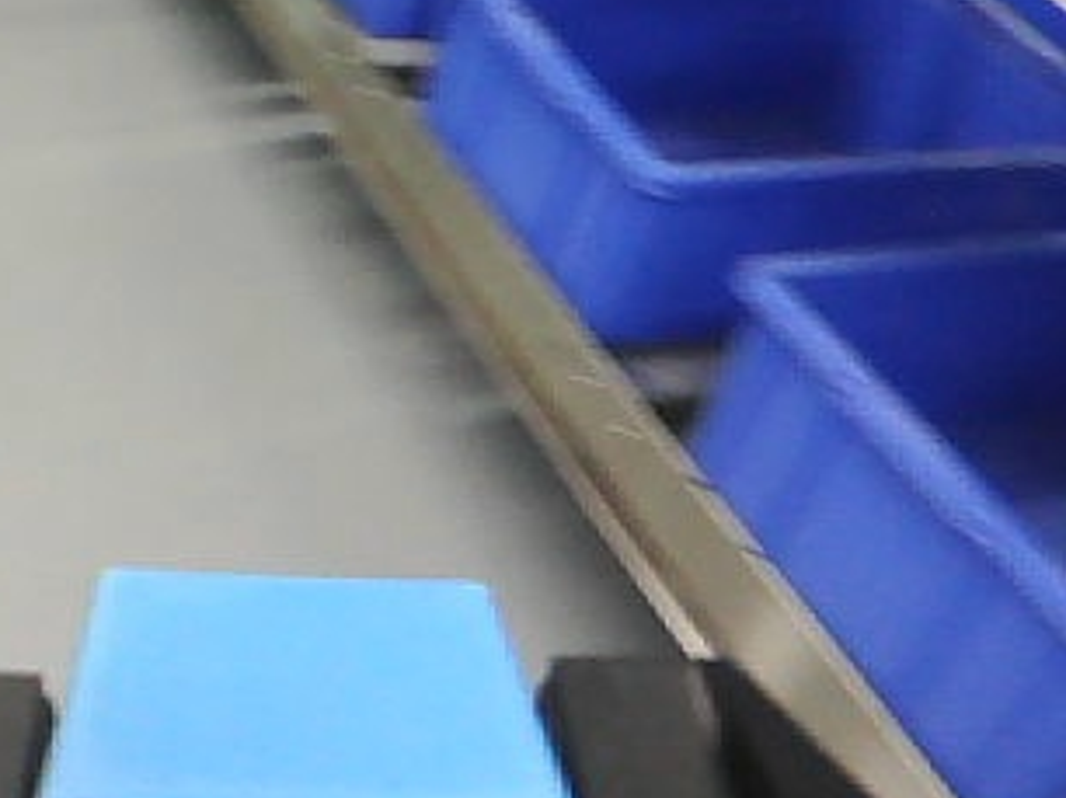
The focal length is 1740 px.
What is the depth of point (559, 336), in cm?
120.7
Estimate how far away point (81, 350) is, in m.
1.802
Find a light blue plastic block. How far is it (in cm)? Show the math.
Position in the image: (245, 705)
Opposite edges: (49, 765), (564, 796)
Span in the image = √((564 - 49)² + (796 - 765)²) = 516 px
Real span ≈ 3.0 cm
Depth = focal length · real span / span in the image = 1740 · 3.0 / 516 = 10.1 cm
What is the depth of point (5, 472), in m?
1.662
